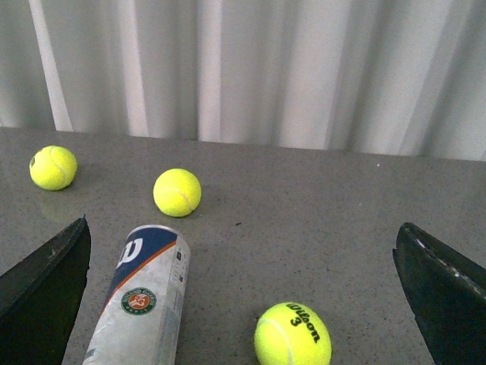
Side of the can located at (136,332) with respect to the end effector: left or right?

left

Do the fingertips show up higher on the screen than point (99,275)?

yes

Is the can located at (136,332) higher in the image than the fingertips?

no

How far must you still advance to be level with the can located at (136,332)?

0.104 meters

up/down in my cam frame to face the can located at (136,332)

down

